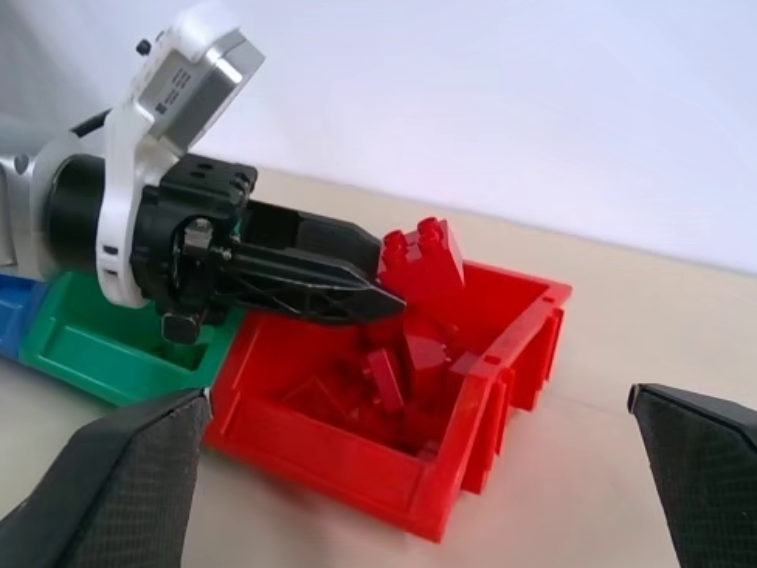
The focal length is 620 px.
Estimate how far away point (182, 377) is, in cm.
28.2
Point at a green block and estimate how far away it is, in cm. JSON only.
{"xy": [101, 346], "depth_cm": 30.6}
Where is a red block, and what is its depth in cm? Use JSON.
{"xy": [422, 272], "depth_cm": 25.2}
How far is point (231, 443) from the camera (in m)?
0.269
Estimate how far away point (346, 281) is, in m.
0.245
